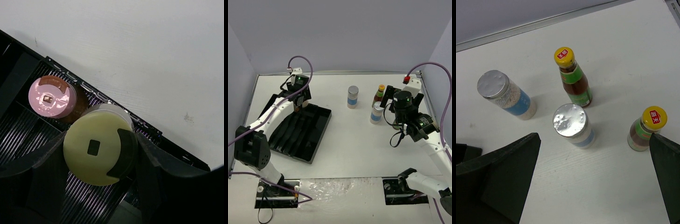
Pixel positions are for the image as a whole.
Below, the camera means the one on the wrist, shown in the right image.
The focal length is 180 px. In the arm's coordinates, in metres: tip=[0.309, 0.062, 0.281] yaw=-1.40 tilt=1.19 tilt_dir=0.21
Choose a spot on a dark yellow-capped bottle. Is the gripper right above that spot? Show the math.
Dark yellow-capped bottle: pixel (651, 124)
Spot straight below the gripper: (608, 160)
Gap right in the picture ≈ 0.067 m
Gap up in the picture ≈ 0.034 m
Picture right, in the arm's axes = (cos(yaw), sin(yaw)) = (cos(-1.40), sin(-1.40)) = (0.170, -0.985)
Picture up, in the arm's axes = (-sin(yaw), cos(yaw)) = (0.985, 0.170)
Move = gap right · picture right + gap up · picture up = 0.067 · (0.170, -0.985) + 0.034 · (0.985, 0.170) = (0.045, -0.060) m
Target = tip + move = (0.309, 0.062) + (0.045, -0.060) = (0.354, 0.002) m
Length of the move = √(0.045² + (-0.060)²) = 0.075 m
Lined up (within 0.02 m)? 0.075 ≥ 0.02, so no
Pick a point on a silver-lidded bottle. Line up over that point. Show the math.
Silver-lidded bottle: pixel (570, 122)
Spot straight below the gripper: (608, 160)
Gap right in the picture ≈ -0.053 m
Gap up in the picture ≈ 0.051 m
Picture right, in the arm's axes = (cos(yaw), sin(yaw)) = (cos(-1.40), sin(-1.40)) = (0.170, -0.985)
Picture up, in the arm's axes = (-sin(yaw), cos(yaw)) = (0.985, 0.170)
Move = gap right · picture right + gap up · picture up = -0.053 · (0.170, -0.985) + 0.051 · (0.985, 0.170) = (0.041, 0.061) m
Target = tip + move = (0.309, 0.062) + (0.041, 0.061) = (0.350, 0.123) m
Length of the move = √(0.041² + 0.061²) = 0.073 m
Already lined up (within 0.02 m)? 0.073 ≥ 0.02, so no
